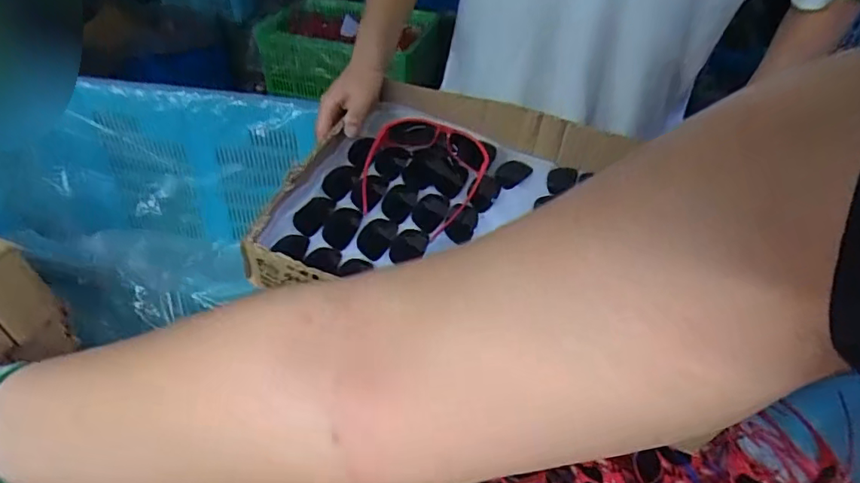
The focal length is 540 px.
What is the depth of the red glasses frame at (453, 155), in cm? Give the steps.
Edge pixels: (367, 154), (474, 195)
Real size ~ 12.6 cm
Apparent size = sqrt((474 - 367)**2 + (195 - 154)**2) = 115 px
Distance = focal length * real size / apparent size = 540 * 12.6 / 115 = 59.2 cm
